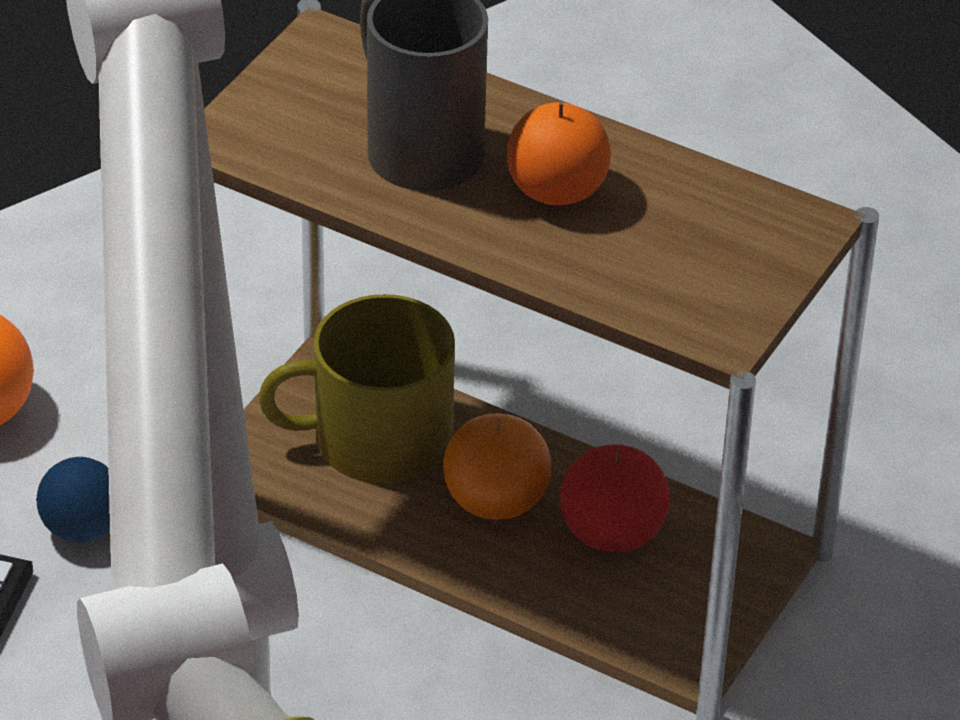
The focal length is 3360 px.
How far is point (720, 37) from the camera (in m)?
2.545
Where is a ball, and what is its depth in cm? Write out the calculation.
Location: (75, 499)
Opposite edges: (73, 457), (73, 541)
Size in the image = 541 - 457 = 84 px
Physical size: about 5.3 cm
Depth = focal length * physical size / size in the image = 3360 * 5.3 / 84 = 212.0 cm
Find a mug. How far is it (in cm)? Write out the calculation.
Location: (376, 416)
Opposite edges: (324, 459), (434, 309)
Size in the image = sqrt((434 - 324)^2 + (459 - 309)^2) = 186 px
Physical size: about 12.1 cm
Depth = focal length * physical size / size in the image = 3360 * 12.1 / 186 = 218.6 cm
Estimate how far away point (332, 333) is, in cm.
218.3
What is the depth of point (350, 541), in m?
2.141
